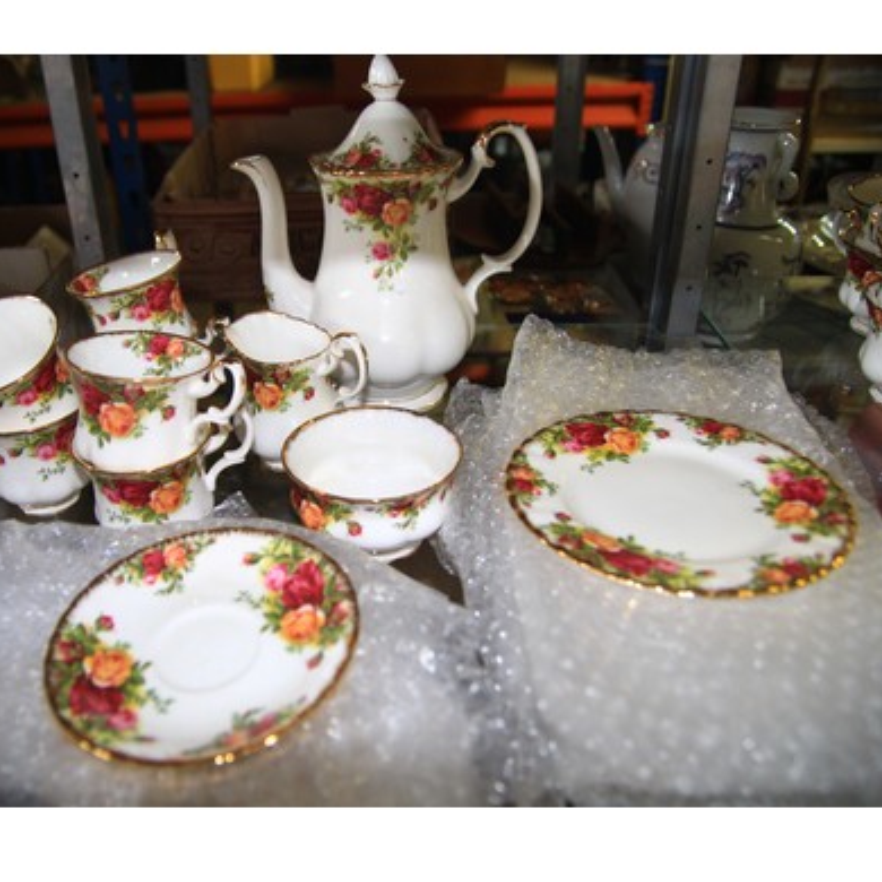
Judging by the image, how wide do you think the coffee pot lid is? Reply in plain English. The real width of the coffee pot lid is roughly 8.5 cm.
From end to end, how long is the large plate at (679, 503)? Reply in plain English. The physical length of the large plate at (679, 503) comes to roughly 18.7 cm.
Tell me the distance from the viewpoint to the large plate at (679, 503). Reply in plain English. Judging by eye, the large plate at (679, 503) is 67.0 cm from the camera.
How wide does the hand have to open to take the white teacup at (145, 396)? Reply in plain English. The white teacup at (145, 396) is approximately 7.3 cm in width.
